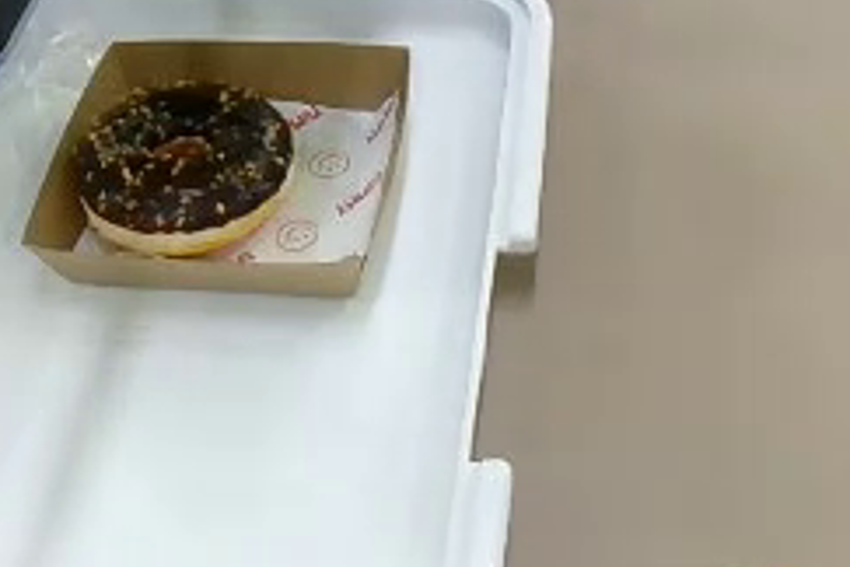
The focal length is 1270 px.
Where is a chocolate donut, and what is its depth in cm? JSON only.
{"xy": [187, 166], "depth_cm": 52.4}
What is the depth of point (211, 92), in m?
0.556
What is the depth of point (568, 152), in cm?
54.1
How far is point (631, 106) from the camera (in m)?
0.555
